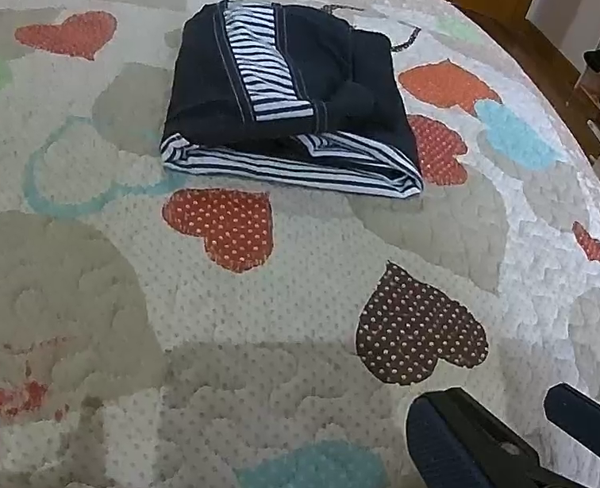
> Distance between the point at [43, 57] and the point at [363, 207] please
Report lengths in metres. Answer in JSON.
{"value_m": 0.265}
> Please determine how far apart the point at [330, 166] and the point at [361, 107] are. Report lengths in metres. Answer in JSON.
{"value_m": 0.041}
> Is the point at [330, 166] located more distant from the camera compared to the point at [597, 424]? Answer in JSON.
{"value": true}
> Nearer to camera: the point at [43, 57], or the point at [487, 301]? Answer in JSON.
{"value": "point at [487, 301]"}
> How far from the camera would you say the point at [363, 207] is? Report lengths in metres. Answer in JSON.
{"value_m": 0.289}
